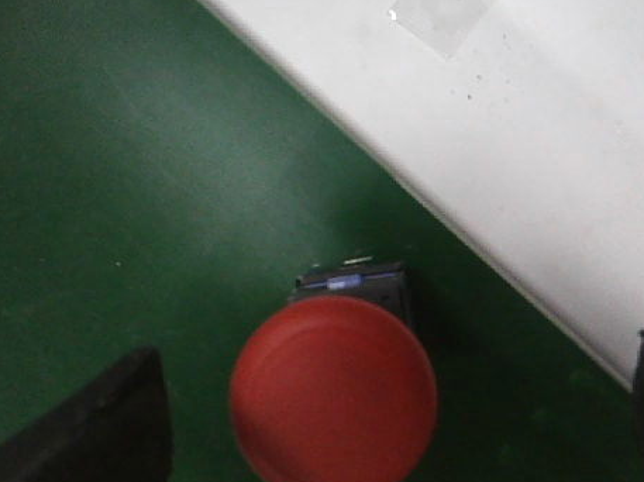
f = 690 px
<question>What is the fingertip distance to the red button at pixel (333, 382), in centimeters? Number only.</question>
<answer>1.5</answer>
